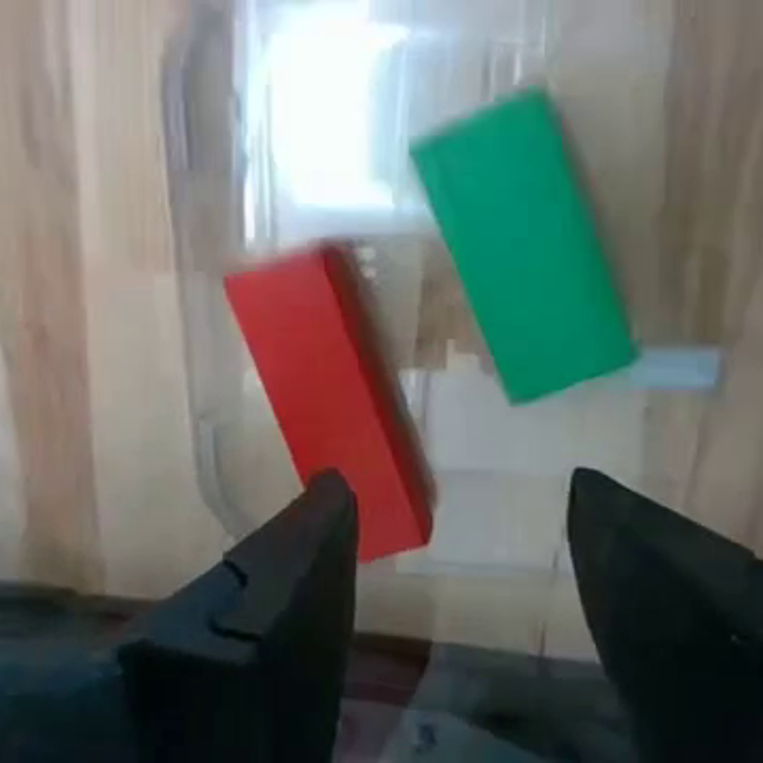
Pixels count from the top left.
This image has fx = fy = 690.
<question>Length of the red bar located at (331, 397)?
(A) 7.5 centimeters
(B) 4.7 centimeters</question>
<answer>A</answer>
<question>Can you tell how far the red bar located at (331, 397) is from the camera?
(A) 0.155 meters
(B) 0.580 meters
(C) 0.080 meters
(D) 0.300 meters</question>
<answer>A</answer>
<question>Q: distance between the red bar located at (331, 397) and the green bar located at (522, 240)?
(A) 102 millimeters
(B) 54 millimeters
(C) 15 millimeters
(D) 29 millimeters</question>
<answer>B</answer>
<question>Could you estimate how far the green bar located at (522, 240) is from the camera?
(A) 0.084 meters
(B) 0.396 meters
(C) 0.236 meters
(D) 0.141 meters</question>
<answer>D</answer>
